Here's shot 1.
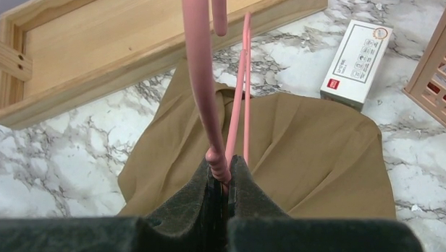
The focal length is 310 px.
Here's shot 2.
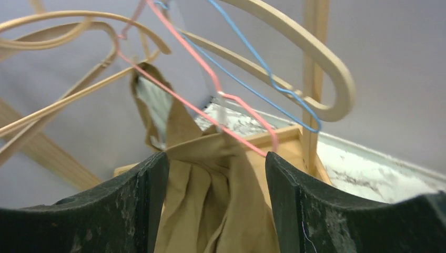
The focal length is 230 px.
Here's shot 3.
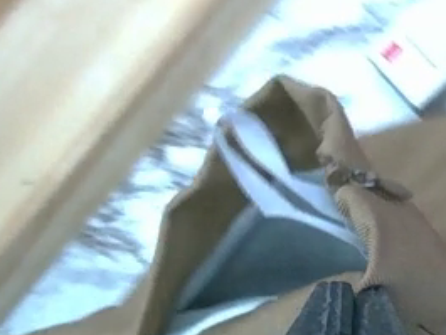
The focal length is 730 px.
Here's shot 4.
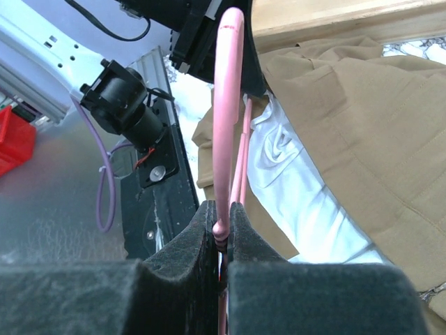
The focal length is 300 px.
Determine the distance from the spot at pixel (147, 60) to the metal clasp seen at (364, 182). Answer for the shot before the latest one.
39.6 centimetres
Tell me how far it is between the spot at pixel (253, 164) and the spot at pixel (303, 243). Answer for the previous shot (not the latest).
2.4 centimetres
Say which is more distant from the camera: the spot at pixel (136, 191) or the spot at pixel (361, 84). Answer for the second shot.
The spot at pixel (361, 84)
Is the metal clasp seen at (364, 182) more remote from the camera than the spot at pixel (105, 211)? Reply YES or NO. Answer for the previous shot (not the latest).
NO
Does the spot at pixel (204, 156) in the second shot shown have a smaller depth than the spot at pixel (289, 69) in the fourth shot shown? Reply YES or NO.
YES
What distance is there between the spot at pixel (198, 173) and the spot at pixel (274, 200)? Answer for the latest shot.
14.0 centimetres
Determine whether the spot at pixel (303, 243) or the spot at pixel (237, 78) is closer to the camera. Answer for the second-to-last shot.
The spot at pixel (303, 243)
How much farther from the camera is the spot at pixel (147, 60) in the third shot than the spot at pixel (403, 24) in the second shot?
17.5 centimetres
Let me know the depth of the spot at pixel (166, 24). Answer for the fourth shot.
23.7 centimetres
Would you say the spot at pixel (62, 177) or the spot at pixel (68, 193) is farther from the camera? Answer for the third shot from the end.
The spot at pixel (68, 193)
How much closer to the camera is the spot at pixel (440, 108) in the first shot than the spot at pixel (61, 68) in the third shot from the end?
15.5 centimetres
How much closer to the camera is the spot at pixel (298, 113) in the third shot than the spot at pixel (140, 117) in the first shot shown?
32.1 centimetres
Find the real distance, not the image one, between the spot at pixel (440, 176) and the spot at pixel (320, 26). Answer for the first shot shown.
25.6 centimetres
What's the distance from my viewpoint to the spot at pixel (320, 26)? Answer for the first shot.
45.5 centimetres
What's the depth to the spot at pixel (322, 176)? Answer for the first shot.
33.7 centimetres
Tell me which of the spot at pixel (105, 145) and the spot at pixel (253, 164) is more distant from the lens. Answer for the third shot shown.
The spot at pixel (105, 145)
